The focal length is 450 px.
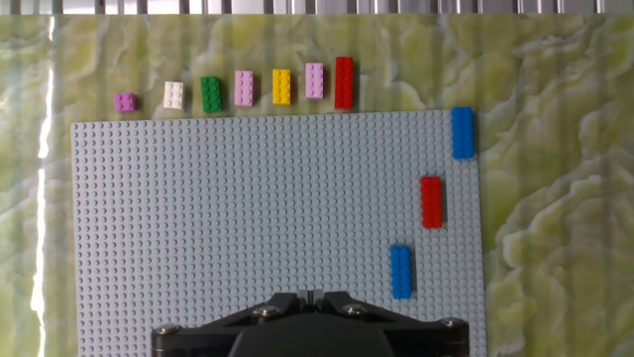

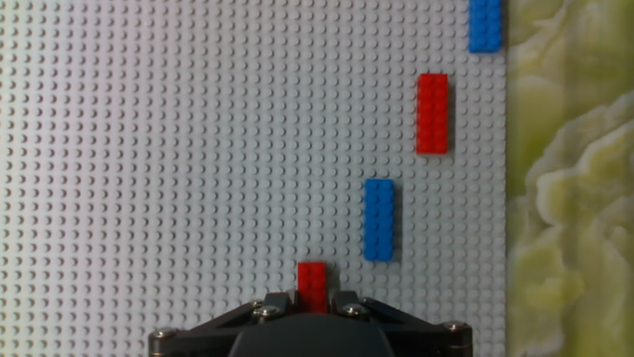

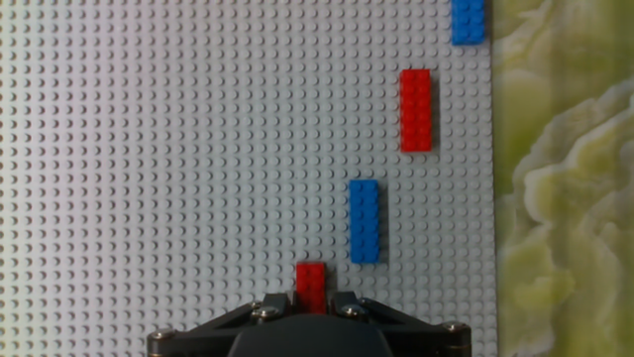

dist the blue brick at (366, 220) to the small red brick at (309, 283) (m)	0.048
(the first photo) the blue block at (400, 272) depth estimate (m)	0.408
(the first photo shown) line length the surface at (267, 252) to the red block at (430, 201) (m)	0.157
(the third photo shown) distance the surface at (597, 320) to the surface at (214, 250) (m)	0.234
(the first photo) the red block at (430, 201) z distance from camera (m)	0.410
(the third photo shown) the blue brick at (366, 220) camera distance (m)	0.255
